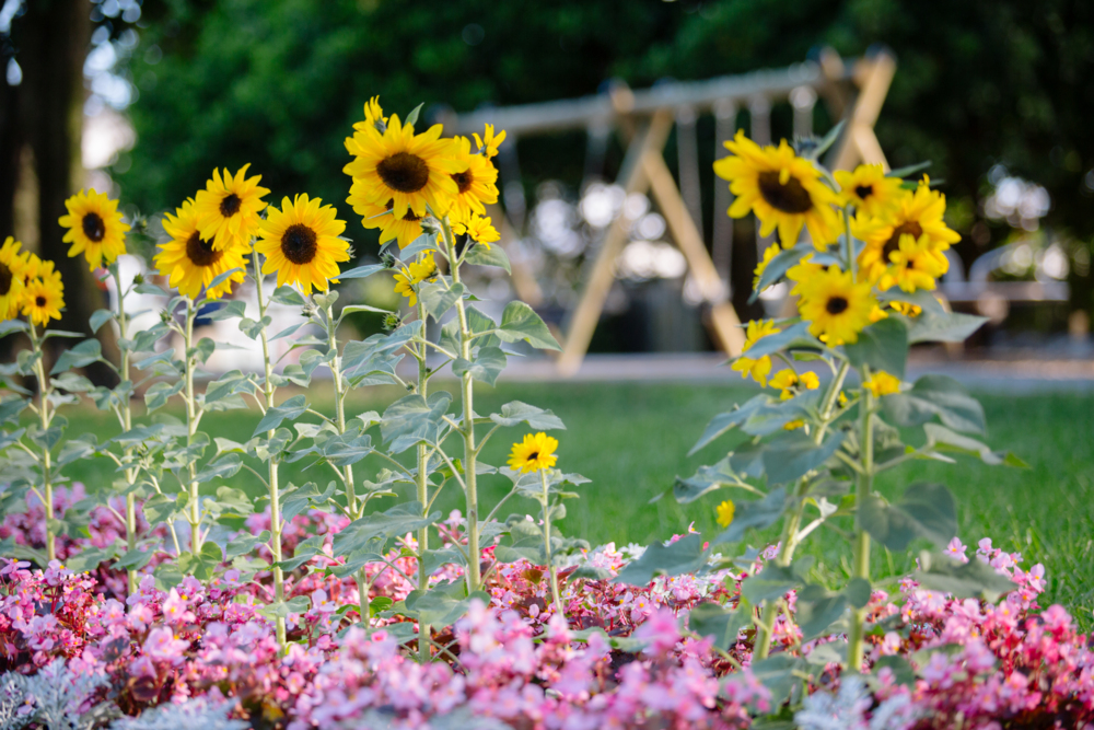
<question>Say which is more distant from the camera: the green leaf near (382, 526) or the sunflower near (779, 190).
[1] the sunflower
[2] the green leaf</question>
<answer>2</answer>
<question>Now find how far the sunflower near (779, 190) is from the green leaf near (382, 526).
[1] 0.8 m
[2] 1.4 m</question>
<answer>1</answer>
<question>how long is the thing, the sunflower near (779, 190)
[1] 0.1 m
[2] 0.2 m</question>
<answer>2</answer>
